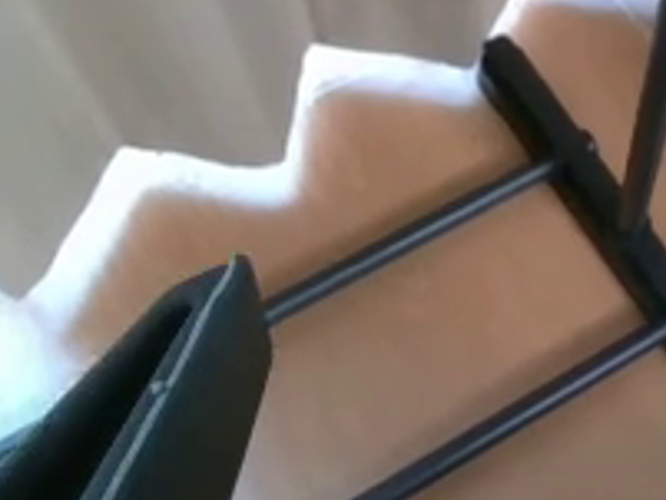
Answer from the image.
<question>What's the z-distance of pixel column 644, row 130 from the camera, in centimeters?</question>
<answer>71.7</answer>
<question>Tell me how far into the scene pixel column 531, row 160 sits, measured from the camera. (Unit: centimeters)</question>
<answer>93.1</answer>
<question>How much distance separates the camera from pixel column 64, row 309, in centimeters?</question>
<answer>92.6</answer>
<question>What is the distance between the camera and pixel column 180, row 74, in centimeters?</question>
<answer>81.1</answer>
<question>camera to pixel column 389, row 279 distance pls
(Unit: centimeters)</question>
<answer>90.6</answer>
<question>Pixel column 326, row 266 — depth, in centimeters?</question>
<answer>90.7</answer>
